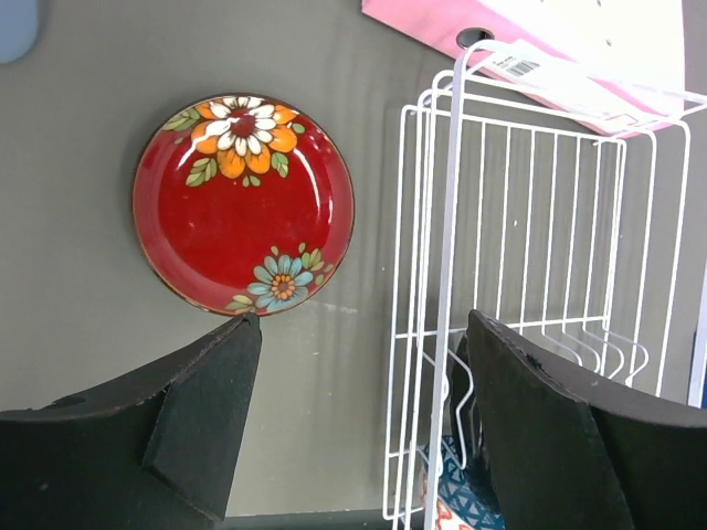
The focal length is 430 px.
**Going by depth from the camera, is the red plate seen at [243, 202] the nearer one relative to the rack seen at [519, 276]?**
Yes

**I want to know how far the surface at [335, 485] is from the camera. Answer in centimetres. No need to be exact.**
The depth is 38 centimetres.

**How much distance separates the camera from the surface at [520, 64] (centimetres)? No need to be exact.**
I'd estimate 36 centimetres.

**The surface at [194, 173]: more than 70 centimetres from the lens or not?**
No

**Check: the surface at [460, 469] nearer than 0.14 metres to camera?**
No

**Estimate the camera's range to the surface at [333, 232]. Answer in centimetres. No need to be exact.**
Its depth is about 34 centimetres.

